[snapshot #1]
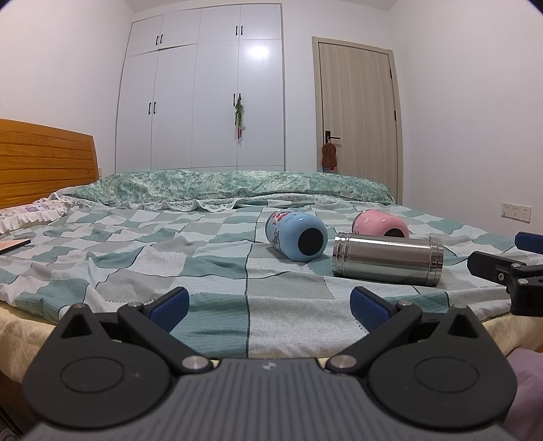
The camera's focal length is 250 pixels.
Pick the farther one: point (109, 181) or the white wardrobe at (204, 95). The white wardrobe at (204, 95)
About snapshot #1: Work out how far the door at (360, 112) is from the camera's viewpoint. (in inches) 87.2 inches
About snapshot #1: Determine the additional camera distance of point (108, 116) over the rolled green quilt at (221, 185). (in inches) 30.8 inches
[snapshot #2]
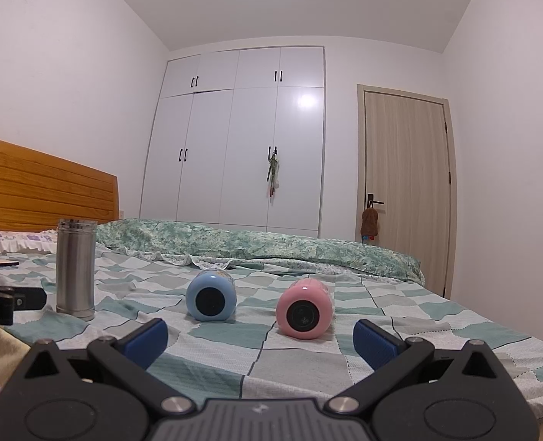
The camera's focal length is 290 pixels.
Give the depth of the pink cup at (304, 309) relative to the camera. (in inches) 14.6 inches
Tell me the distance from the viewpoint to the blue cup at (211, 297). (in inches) 16.2 inches
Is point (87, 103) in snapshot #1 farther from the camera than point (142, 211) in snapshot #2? Nope
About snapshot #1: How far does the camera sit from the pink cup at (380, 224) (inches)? 15.6 inches
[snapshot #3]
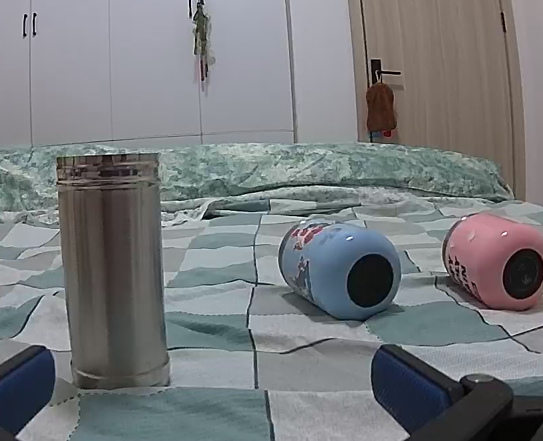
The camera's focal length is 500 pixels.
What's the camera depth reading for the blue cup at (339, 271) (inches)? 15.9 inches
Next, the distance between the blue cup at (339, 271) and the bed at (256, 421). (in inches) 7.5 inches
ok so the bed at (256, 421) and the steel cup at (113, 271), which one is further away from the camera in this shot The steel cup
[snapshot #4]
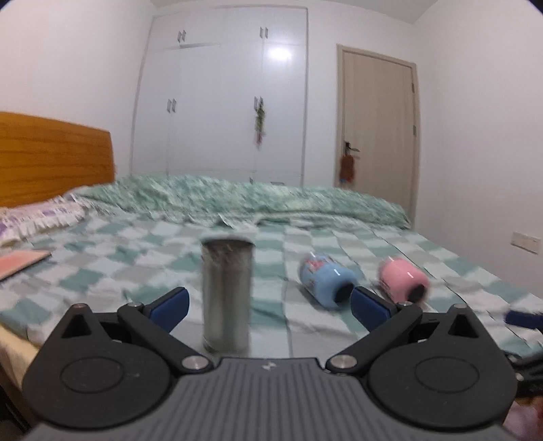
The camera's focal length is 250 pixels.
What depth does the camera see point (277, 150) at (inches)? 88.3 inches
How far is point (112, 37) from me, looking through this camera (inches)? 55.4 inches
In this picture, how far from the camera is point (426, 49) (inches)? 71.0 inches
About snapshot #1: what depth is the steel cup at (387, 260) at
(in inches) 11.7 inches
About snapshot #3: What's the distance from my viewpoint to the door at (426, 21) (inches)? 90.5 inches
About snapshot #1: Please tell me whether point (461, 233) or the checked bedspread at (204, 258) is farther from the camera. Point (461, 233)
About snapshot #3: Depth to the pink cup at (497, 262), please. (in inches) 15.8 inches
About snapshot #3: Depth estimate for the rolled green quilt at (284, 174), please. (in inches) 45.3 inches
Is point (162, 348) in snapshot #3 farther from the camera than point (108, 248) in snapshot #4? Nope
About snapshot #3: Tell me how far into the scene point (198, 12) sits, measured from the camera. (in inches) 87.3 inches
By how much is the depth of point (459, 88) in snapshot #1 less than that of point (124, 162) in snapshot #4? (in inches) 32.7 inches
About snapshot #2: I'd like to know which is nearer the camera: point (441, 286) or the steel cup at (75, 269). The steel cup at (75, 269)
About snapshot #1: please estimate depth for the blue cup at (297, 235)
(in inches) 15.5 inches
